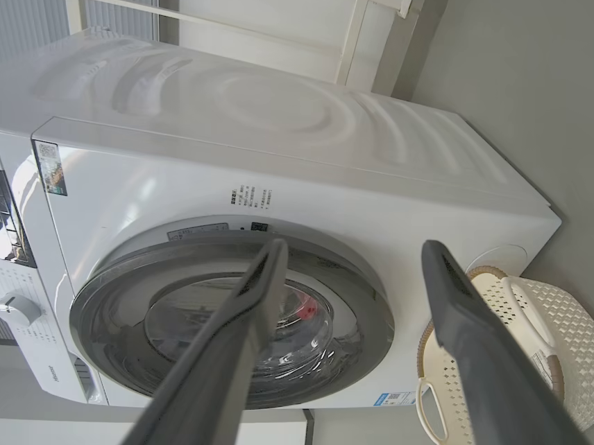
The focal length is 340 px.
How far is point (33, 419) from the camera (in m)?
1.664
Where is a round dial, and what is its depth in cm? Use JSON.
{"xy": [16, 308], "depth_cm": 48.1}
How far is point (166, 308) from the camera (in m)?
0.534
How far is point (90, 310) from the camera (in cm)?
43.9
